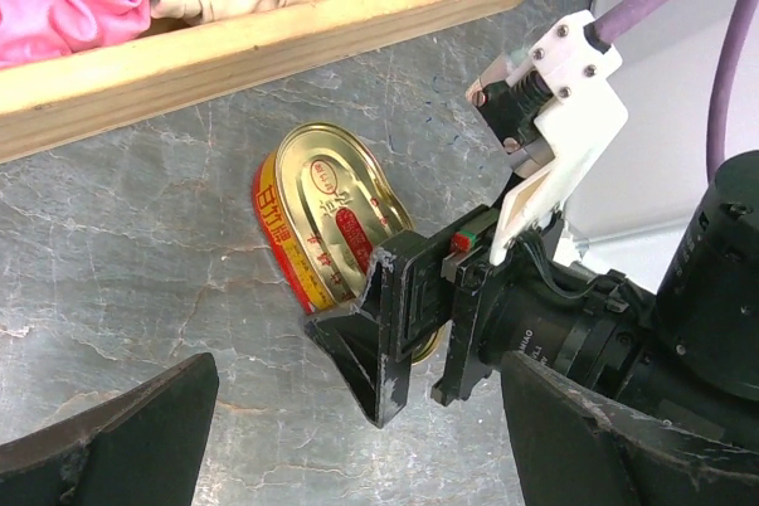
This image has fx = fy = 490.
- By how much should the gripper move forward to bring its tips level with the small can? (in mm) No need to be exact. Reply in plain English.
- About 132 millimeters, forward only.
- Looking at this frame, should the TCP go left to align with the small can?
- yes
